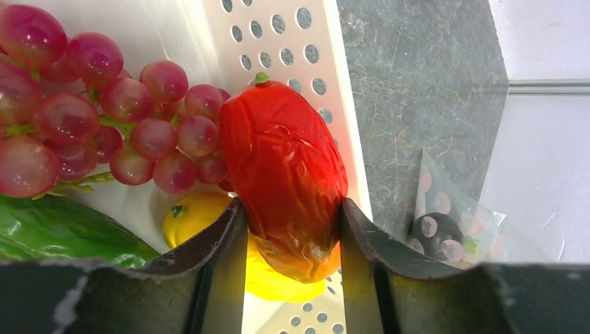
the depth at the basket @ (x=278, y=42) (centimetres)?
14.1
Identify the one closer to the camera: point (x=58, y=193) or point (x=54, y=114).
point (x=54, y=114)
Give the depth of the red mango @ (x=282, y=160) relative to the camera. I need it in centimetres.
11.1
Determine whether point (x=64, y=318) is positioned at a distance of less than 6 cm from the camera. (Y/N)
Y.
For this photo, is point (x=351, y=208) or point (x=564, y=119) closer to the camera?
point (x=351, y=208)
